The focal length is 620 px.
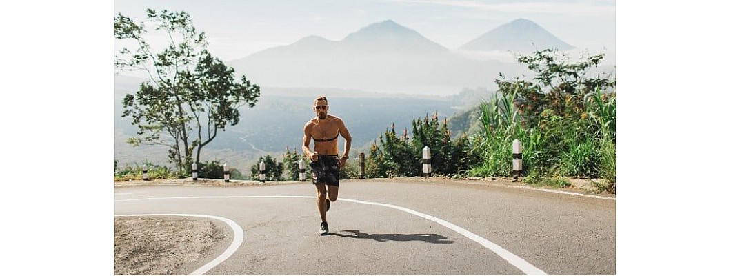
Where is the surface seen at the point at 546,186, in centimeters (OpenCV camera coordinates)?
(306, 82, 1050)

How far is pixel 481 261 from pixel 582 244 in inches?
46.1

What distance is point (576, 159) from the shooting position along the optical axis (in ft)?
37.7

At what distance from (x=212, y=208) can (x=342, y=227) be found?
403cm

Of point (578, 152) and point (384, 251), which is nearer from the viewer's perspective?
point (384, 251)

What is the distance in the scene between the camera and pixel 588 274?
525cm

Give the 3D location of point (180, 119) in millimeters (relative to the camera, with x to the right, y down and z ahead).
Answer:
(-7818, -772, 26188)

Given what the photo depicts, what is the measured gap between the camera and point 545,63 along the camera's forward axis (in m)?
18.4

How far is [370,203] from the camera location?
959 centimetres

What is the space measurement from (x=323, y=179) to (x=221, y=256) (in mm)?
1398

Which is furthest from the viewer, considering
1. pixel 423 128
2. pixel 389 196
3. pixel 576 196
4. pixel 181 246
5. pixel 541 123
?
pixel 423 128

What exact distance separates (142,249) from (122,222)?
2.28 meters

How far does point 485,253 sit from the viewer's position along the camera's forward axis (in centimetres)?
581

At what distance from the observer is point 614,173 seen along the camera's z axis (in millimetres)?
9586

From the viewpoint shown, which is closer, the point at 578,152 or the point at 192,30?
the point at 578,152

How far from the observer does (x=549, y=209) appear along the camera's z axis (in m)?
8.06

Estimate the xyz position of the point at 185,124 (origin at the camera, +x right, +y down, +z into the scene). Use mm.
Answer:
(-7644, -572, 26391)

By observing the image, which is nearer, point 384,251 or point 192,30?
point 384,251

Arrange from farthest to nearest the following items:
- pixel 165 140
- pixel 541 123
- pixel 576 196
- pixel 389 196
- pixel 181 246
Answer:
pixel 165 140
pixel 541 123
pixel 389 196
pixel 576 196
pixel 181 246

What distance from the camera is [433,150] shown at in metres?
16.0

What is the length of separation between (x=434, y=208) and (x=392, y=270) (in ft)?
11.1

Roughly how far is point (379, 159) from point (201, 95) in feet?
39.3

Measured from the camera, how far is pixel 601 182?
9688 mm
